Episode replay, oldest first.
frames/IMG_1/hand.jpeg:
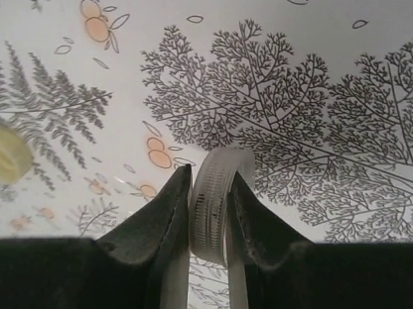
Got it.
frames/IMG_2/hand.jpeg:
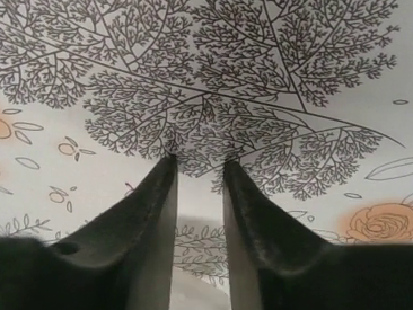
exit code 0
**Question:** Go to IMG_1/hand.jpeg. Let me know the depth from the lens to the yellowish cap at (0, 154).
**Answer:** 201 mm

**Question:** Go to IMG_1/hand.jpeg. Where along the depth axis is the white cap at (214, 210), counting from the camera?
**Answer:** 125 mm

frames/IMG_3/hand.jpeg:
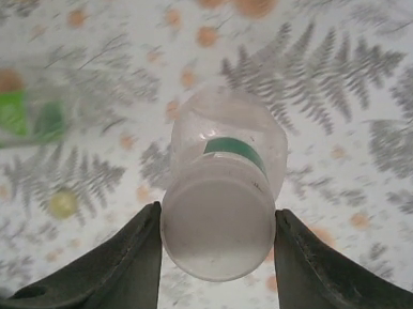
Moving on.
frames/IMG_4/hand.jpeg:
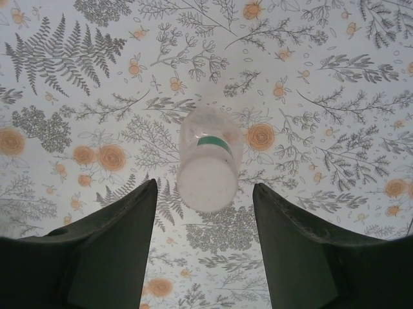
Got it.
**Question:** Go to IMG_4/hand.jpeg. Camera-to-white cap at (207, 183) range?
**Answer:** 157 mm

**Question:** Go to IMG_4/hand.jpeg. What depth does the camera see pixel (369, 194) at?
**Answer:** 382 mm

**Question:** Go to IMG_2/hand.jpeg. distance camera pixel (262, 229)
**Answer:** 88 mm

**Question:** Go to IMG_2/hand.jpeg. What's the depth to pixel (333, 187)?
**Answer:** 153 mm

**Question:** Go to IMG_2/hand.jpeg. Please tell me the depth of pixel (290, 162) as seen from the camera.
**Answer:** 146 mm

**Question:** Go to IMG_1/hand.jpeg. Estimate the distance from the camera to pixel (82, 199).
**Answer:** 216 mm

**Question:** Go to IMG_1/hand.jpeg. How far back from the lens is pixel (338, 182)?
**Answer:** 141 mm

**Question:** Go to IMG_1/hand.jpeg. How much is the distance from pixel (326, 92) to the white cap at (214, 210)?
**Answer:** 52 mm

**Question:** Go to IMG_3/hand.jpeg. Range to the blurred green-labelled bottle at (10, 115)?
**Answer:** 407 mm

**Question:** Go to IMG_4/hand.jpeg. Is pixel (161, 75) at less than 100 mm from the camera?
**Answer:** No

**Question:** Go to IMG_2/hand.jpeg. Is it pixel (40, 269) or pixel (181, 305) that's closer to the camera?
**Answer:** Pixel (40, 269)

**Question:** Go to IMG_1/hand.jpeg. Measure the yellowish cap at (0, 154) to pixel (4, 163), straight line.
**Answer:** 6 mm

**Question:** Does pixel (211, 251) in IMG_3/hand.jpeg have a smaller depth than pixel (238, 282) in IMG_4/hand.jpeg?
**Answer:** Yes

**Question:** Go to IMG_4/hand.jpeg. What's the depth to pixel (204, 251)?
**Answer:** 411 mm

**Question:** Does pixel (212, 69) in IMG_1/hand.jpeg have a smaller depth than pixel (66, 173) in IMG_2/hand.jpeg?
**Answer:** Yes

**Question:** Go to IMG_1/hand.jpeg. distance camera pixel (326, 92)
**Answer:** 122 mm

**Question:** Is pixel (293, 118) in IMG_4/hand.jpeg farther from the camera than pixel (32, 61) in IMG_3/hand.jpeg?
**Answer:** No

